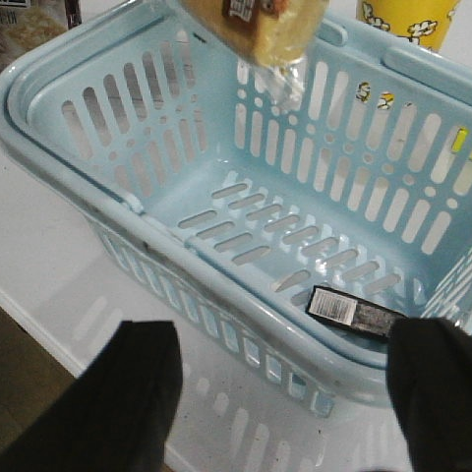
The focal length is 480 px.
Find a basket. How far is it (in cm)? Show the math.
Position in the image: (412, 187)
Endpoints: (182, 313), (364, 25)
Size in pixels = sqrt((364 - 182)^2 + (313 - 25)^2) = 341 px
Real size ≈ 25.5 cm
Depth = focal length * real size / size in pixels = 480 * 25.5 / 341 = 35.9 cm
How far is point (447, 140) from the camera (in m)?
0.34
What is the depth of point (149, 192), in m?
0.45
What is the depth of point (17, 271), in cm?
42.8
